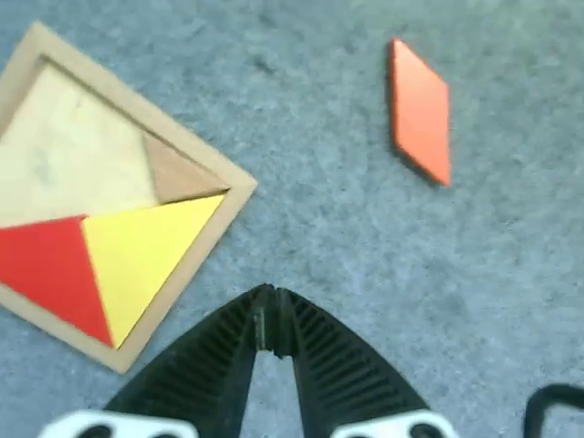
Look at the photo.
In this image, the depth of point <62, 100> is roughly 191mm.
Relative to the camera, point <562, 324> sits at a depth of 234mm.
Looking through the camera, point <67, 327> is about 207mm away.
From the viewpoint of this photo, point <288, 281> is 217mm away.
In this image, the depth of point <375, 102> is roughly 202mm.
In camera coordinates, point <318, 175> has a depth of 208mm.
